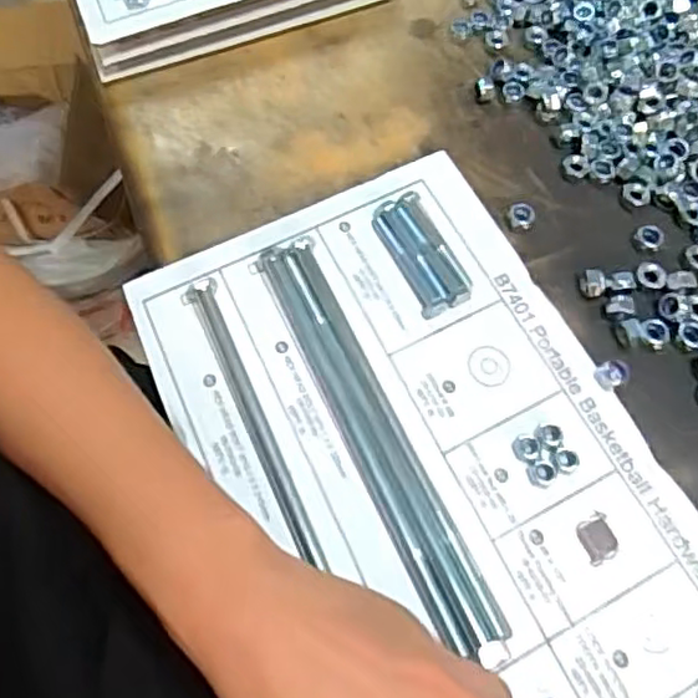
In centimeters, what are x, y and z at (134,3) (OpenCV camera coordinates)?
(-14.8, -23.7, 48.1)

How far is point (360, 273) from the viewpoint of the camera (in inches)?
17.88

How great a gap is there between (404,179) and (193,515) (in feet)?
0.828

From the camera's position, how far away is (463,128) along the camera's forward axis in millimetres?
497

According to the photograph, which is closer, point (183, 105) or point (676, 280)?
point (676, 280)

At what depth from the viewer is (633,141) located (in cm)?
47.5

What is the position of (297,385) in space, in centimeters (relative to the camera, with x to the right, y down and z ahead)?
(-2.9, 1.7, 43.3)

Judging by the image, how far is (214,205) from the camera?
1.556ft

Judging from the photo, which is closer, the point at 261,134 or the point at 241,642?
the point at 241,642

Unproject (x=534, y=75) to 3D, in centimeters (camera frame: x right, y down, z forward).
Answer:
(12.9, -19.0, 50.3)

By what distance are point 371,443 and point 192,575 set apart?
0.456ft

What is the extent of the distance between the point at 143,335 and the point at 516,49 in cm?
32.6

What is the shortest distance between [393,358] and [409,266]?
58 mm

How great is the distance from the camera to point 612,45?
494mm

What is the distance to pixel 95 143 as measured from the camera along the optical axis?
955mm

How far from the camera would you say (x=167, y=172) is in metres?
0.480

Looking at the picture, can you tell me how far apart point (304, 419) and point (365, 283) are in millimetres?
87

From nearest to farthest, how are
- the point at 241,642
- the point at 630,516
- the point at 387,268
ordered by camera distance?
the point at 241,642
the point at 630,516
the point at 387,268

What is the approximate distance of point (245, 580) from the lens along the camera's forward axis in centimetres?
31.3

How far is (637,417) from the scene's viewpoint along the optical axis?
42.9cm

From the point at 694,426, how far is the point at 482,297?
12.9 centimetres

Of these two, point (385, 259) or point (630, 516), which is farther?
point (385, 259)

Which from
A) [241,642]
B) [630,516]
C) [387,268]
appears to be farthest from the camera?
[387,268]
